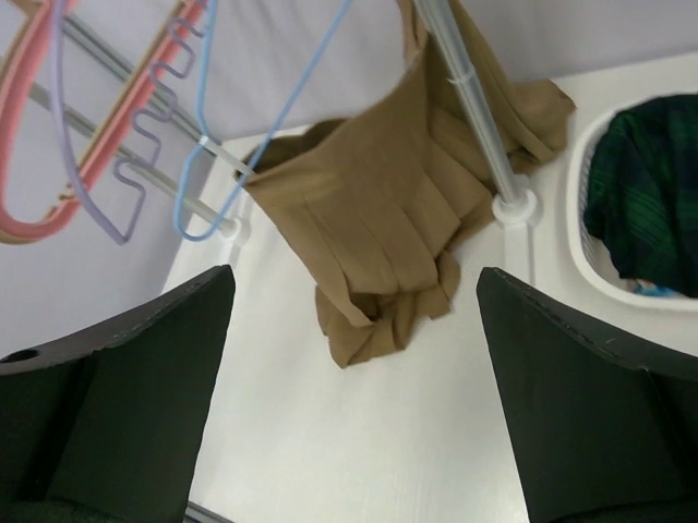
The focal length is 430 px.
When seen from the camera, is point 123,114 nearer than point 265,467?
Yes

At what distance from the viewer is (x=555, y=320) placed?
9.2 cm

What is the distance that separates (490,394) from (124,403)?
0.493 metres

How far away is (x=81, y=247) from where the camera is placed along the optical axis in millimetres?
828

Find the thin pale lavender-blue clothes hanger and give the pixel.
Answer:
(203, 131)

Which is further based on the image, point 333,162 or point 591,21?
point 591,21

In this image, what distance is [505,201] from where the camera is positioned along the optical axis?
1.737 feet

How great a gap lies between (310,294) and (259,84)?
38.0cm

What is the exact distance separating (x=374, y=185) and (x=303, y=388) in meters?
0.333

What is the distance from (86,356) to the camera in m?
0.071

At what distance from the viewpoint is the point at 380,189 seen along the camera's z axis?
44.1 centimetres

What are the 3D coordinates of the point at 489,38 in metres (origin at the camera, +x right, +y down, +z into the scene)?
(0.218, -0.272, 0.595)

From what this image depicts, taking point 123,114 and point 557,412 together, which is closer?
point 557,412

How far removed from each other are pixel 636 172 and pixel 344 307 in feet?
1.184

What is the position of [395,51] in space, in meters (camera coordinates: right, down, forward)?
(0.095, -0.275, 0.647)

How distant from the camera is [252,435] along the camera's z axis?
61.4cm

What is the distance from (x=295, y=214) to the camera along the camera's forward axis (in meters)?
0.424

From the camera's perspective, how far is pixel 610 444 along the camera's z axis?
0.070 meters
